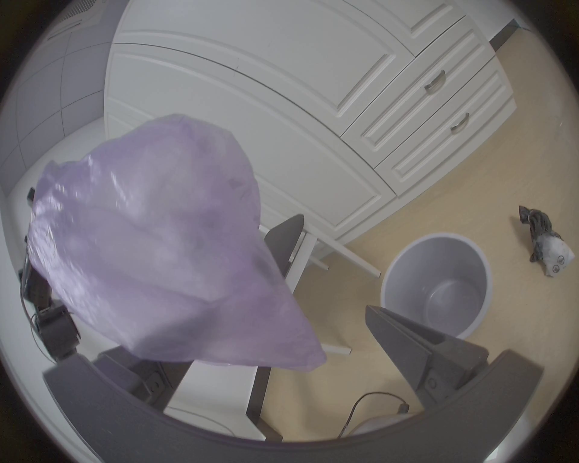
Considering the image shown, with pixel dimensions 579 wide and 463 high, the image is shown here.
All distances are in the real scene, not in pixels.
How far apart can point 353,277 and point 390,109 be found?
2.345 feet

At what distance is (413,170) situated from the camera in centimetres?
50.1

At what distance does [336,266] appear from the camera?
0.874 m

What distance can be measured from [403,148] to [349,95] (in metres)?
0.273

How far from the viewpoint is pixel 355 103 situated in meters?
0.397

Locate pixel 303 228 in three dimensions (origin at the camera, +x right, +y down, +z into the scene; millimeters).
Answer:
(45, -9, 476)

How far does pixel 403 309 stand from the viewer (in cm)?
30.9

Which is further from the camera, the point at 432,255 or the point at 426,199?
the point at 426,199

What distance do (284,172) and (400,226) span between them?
22.34 inches

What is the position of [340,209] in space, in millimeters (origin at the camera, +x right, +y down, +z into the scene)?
(244, -107, 722)

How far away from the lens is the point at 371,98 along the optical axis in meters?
0.372

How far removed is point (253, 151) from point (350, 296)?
2.514 feet

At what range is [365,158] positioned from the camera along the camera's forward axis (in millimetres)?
523

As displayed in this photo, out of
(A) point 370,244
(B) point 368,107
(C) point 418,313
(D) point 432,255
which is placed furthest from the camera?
(A) point 370,244

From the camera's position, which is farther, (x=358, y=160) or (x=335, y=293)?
(x=335, y=293)

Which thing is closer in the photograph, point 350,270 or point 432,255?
point 432,255

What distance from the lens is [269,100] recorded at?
43.8 centimetres

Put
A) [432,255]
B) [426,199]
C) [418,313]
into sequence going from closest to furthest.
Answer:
[432,255] → [418,313] → [426,199]

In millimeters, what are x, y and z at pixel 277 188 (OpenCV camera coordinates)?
(-55, -201, 702)

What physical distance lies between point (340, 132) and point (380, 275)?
1.905ft

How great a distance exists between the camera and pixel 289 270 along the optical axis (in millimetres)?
439

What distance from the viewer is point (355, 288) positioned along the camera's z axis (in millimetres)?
668

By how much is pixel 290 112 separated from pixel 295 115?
2.0 cm
